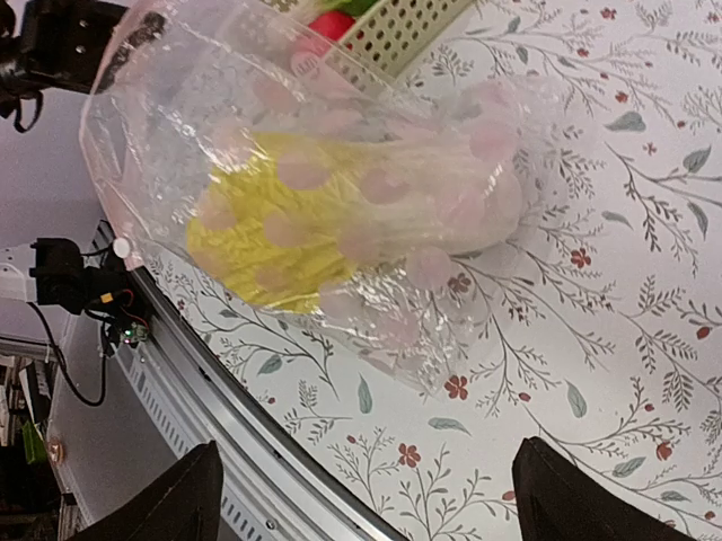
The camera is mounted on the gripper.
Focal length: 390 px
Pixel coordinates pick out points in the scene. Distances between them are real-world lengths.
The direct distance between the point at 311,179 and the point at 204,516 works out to 0.16 m.
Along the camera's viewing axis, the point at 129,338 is 0.44 m out.
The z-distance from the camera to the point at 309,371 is 0.32 m.
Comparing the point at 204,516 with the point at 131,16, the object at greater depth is the point at 131,16.
